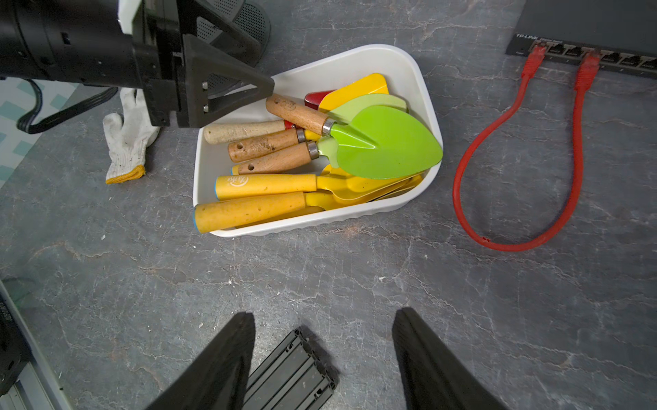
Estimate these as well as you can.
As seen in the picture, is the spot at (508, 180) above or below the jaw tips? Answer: above
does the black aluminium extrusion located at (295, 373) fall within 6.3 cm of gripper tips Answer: nope
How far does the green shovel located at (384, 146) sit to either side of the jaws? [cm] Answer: 5.6 cm right
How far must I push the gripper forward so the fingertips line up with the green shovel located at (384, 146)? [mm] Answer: about 154 mm
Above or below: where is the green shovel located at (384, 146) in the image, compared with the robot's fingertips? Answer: above
